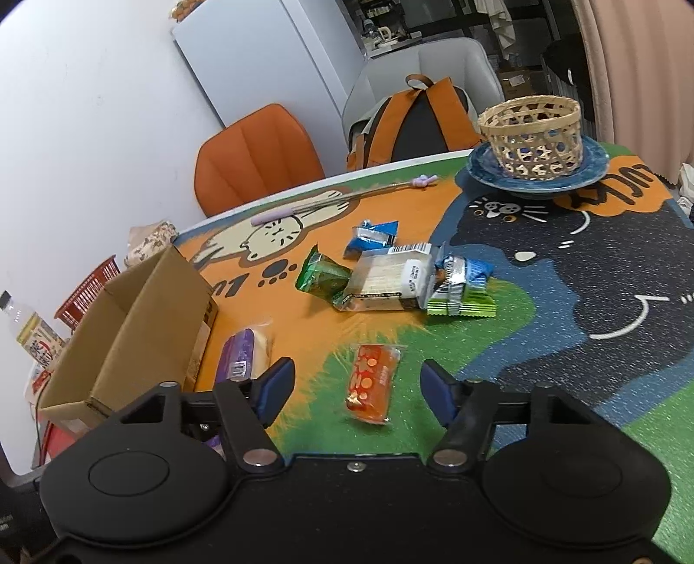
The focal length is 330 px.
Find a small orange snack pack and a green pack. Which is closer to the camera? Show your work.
Small orange snack pack: at (371, 384), depth ≈ 18.8 cm
Green pack: at (323, 280), depth ≈ 27.3 cm
Depths: 18.8 < 27.3
Closer: small orange snack pack
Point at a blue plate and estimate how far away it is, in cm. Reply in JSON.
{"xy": [482, 167], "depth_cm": 31.0}
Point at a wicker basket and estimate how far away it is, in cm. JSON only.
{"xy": [531, 135], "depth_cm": 23.6}
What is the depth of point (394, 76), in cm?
74.9
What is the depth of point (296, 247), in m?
0.405
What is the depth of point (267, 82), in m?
0.977
